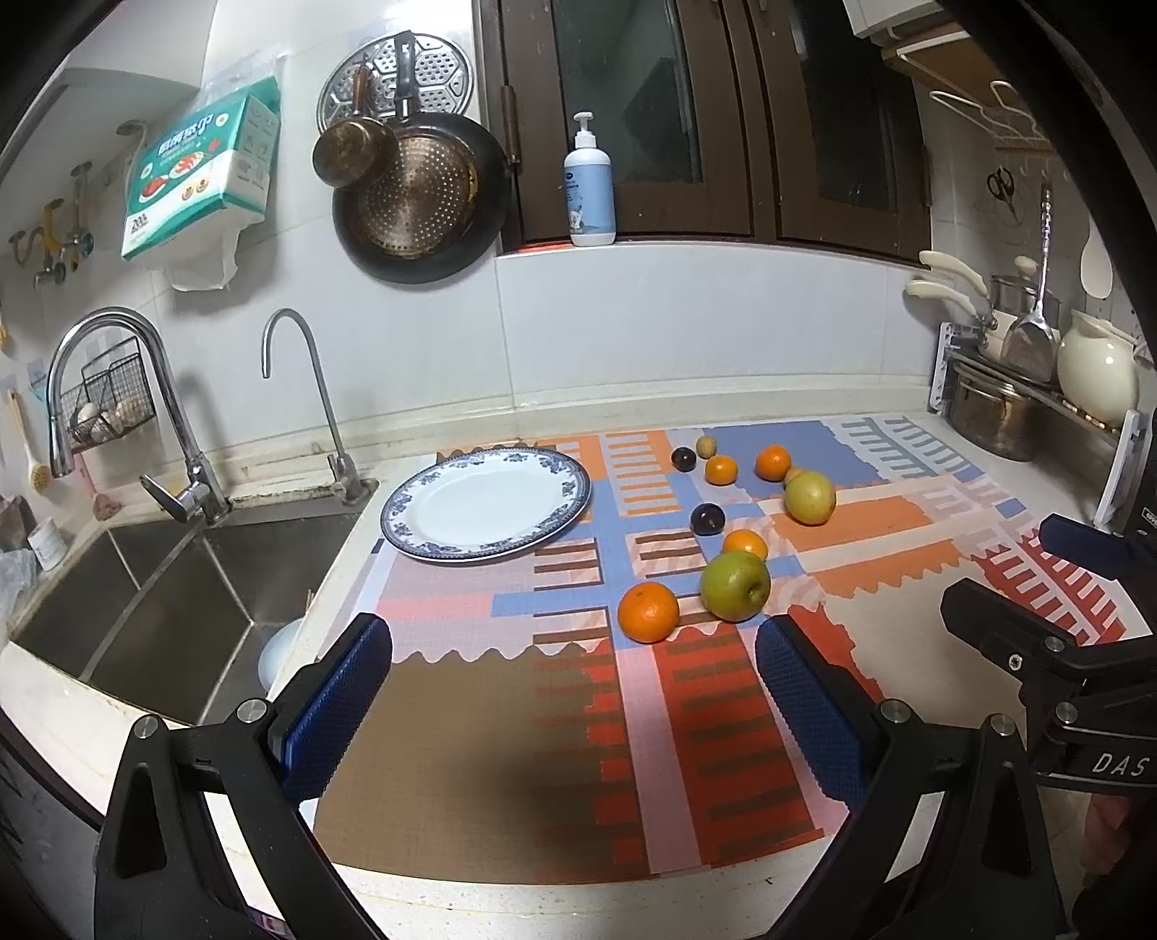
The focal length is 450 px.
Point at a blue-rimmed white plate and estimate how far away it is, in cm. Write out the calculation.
Pixel: (484, 504)
Edge pixels: (383, 529), (590, 480)
Span in pixels = sqrt((590 - 383)^2 + (529 - 480)^2) = 213 px
Real span ≈ 21.7 cm
Depth = focal length * real span / span in pixels = 450 * 21.7 / 213 = 45.8 cm
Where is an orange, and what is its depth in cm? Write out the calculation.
Pixel: (649, 608)
Edge pixels: (642, 583), (654, 642)
Span in pixels = sqrt((654 - 642)^2 + (642 - 583)^2) = 60 px
Real span ≈ 4.0 cm
Depth = focal length * real span / span in pixels = 450 * 4.0 / 60 = 30.0 cm
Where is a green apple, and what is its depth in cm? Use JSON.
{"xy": [737, 582], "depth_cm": 27.4}
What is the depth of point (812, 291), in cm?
52.5
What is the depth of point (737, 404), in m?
0.593
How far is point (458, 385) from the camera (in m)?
0.573
